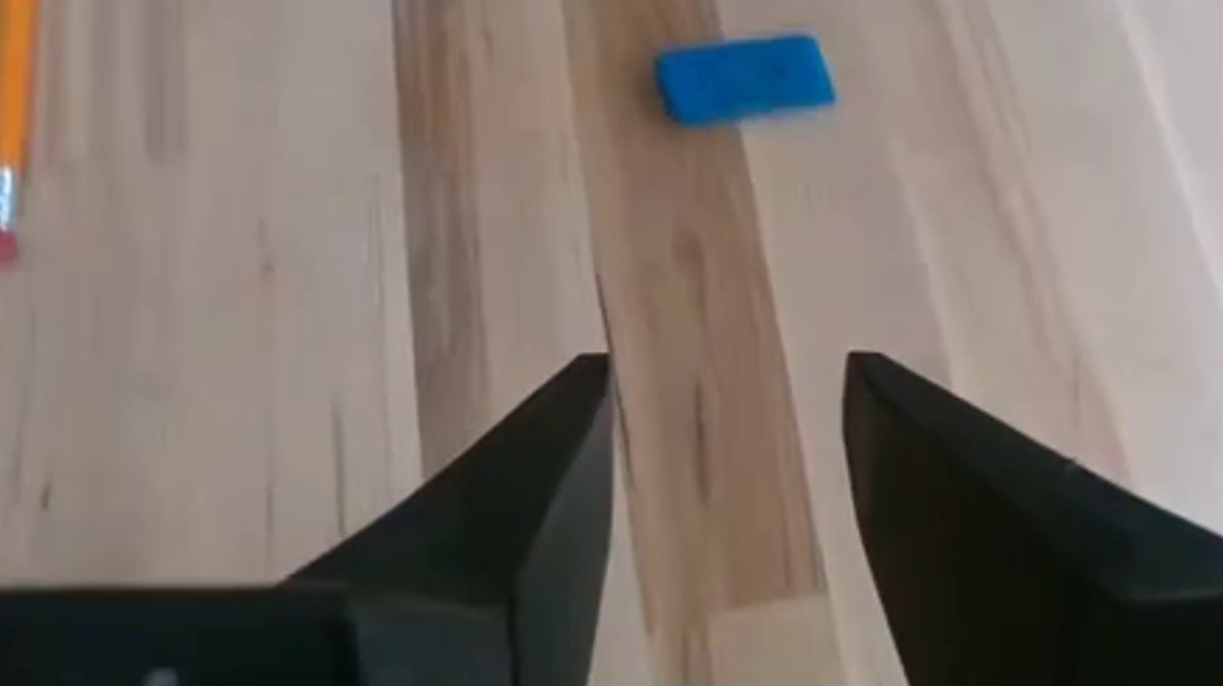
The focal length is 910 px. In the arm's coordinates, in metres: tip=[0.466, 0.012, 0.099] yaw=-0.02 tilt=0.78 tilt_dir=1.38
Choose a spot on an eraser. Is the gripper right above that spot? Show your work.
Eraser: pixel (748, 74)
Spot straight below the gripper: (627, 492)
Offset right in the image ≈ 0.029 m
Offset up in the image ≈ 0.107 m
Image right, in the arm's axes = (cos(yaw), sin(yaw)) = (cos(-0.02), sin(-0.02)) = (1.000, -0.020)
Image up, in the arm's axes = (-sin(yaw), cos(yaw)) = (0.020, 1.000)
Move = offset right · image right + offset up · image up = 0.029 · (1.000, -0.020) + 0.107 · (0.020, 1.000) = (0.031, 0.106) m
New position = tip + move = (0.466, 0.012) + (0.031, 0.106) = (0.497, 0.118) m
Distance to move = √(0.031² + 0.106²) = 0.110 m
Lined up (within 0.02 m)? 0.110 ≥ 0.02, so no
